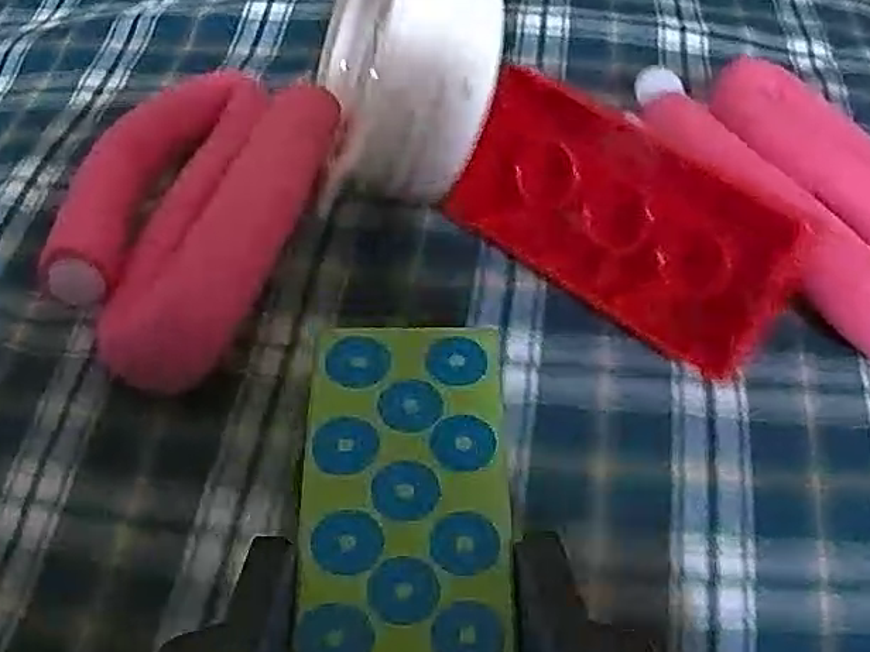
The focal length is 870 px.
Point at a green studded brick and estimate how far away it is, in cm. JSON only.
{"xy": [404, 479], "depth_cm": 12.7}
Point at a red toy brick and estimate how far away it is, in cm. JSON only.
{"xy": [568, 186], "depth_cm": 15.2}
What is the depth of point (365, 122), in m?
0.15
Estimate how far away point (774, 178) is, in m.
0.16
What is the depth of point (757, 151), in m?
0.17
